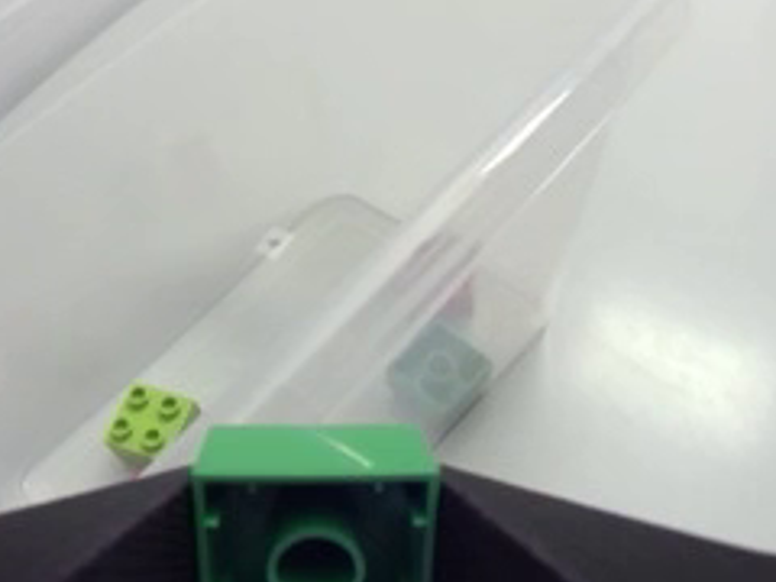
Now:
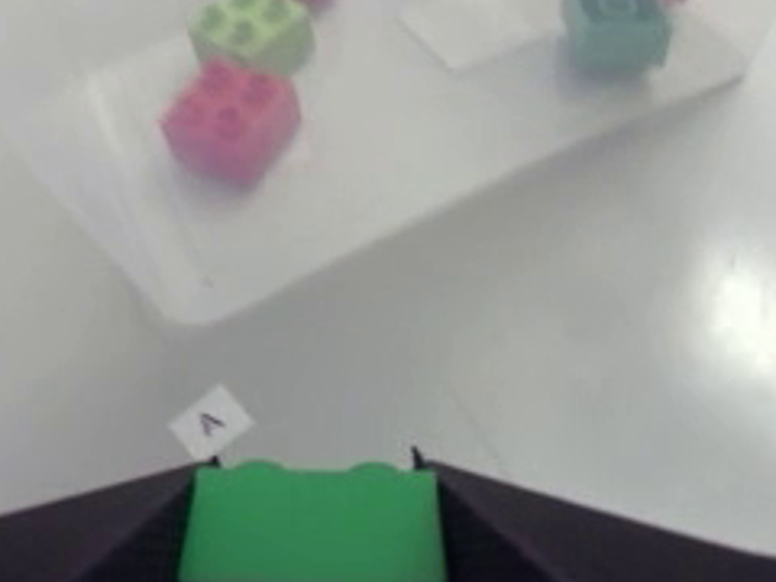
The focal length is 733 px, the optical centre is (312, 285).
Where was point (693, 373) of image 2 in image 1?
out of view
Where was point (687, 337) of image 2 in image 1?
hidden
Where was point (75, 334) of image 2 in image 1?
out of view
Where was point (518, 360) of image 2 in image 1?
out of view
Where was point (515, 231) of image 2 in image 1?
hidden
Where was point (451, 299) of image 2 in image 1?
out of view
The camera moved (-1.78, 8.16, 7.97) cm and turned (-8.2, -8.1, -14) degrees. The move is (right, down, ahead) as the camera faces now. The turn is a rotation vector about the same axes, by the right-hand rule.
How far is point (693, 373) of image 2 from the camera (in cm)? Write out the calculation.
Same point in image 1: out of view, so can't triangulate
Estimated depth ≈ 17.5 cm
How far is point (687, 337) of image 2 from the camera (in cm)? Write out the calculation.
Same point in image 1: hidden, so can't triangulate
Estimated depth ≈ 18.0 cm
